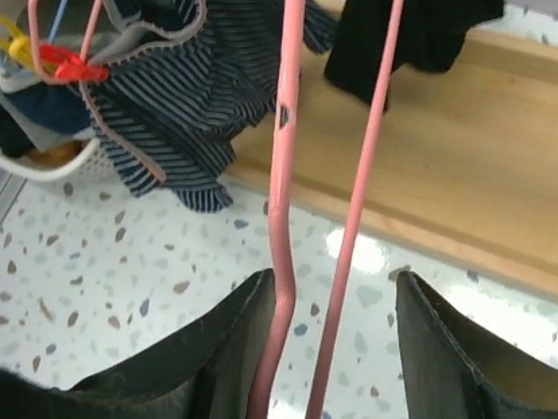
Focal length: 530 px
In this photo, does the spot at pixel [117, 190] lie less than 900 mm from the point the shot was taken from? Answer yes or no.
Yes.
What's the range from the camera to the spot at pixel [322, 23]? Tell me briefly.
492 mm, roughly.
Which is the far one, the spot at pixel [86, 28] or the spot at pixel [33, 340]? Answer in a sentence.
The spot at pixel [33, 340] is further.
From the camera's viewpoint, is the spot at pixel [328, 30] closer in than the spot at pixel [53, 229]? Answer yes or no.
Yes.
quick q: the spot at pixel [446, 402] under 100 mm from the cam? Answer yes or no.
Yes.
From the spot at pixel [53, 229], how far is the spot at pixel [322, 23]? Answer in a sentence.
It's about 464 mm.
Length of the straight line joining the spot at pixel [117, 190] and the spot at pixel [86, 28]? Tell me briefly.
~370 mm
